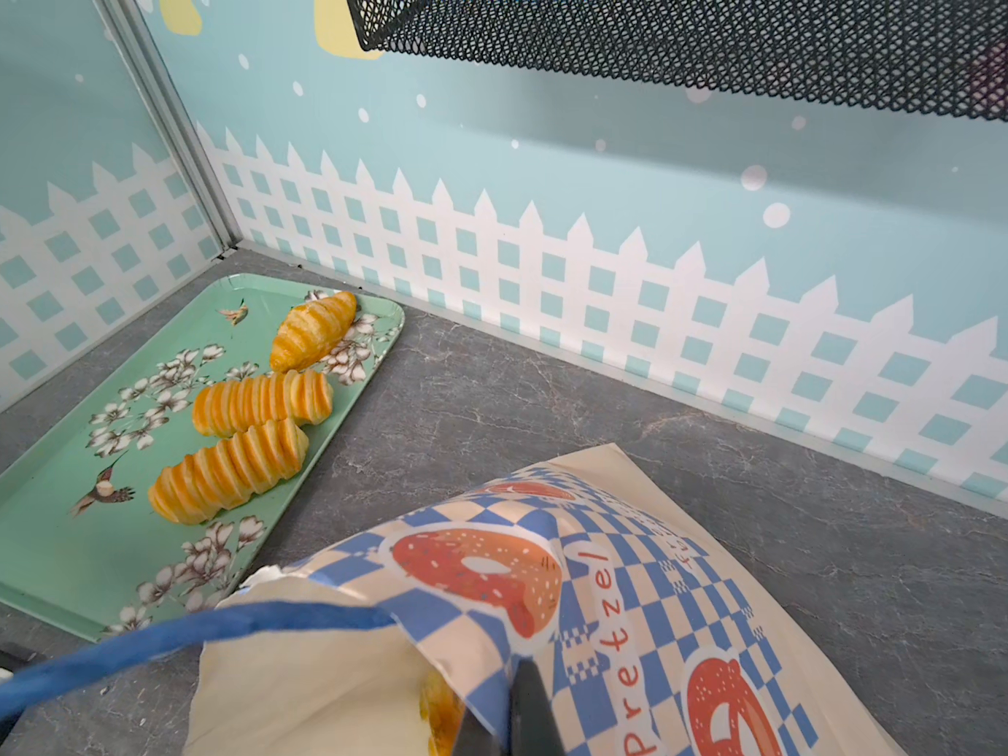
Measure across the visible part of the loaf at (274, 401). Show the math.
Actual size: about 14.6 cm
Opposite edges: (192, 414), (332, 393)
Size in pixels = sqrt((332 - 192)^2 + (414 - 393)^2) = 142 px
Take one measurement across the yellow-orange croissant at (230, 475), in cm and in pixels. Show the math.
Actual size: about 6.0 cm
Opposite edges: (216, 443), (243, 502)
Size in pixels = sqrt((243 - 216)^2 + (502 - 443)^2) = 65 px
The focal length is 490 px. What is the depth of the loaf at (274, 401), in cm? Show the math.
Depth = focal length * actual size / size in pixels = 490 * 14.6 / 142 = 50.4 cm
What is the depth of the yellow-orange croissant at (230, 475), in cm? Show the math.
Depth = focal length * actual size / size in pixels = 490 * 6.0 / 65 = 45.2 cm
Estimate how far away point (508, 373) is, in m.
0.594
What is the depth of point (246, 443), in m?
0.483
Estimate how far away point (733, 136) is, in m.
0.404
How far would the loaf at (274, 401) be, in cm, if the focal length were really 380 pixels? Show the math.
Depth = focal length * actual size / size in pixels = 380 * 14.6 / 142 = 39.1 cm
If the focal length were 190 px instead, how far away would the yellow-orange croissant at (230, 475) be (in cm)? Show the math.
Depth = focal length * actual size / size in pixels = 190 * 6.0 / 65 = 17.5 cm
